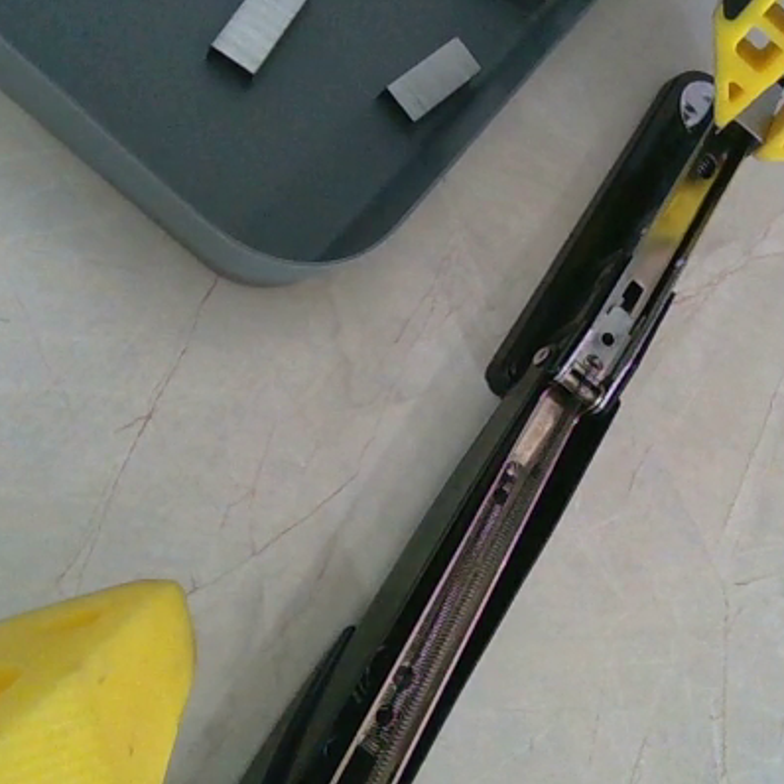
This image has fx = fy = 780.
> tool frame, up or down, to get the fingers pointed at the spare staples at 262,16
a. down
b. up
b
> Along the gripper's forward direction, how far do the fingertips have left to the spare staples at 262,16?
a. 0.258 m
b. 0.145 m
b
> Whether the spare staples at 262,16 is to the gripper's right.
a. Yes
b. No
b
